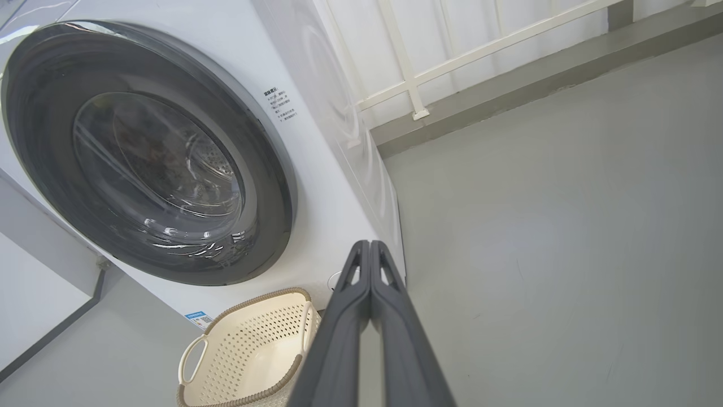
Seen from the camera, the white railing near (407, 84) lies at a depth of 106 cm.
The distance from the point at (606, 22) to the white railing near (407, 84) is 82 cm.
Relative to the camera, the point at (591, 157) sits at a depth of 69 cm.
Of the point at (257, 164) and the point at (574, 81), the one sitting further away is the point at (574, 81).
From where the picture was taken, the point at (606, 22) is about 104 cm away.
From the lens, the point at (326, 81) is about 52 cm away.
